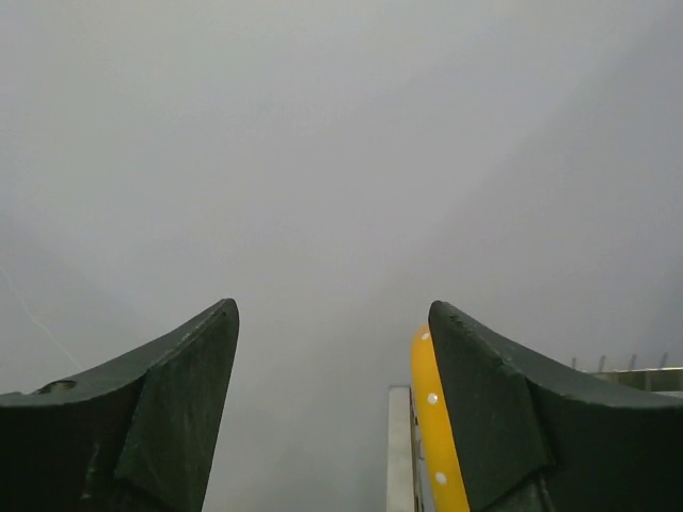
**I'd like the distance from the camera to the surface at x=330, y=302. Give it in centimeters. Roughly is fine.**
Approx. 50 cm.

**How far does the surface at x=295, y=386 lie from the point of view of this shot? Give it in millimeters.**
Approx. 538 mm.

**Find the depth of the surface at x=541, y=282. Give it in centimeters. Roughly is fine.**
Approx. 50 cm.

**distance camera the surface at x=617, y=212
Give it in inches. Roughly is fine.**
Approx. 19 in.

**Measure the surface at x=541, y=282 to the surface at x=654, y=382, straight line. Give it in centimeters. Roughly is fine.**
Approx. 15 cm.

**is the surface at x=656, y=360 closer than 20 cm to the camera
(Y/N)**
N.

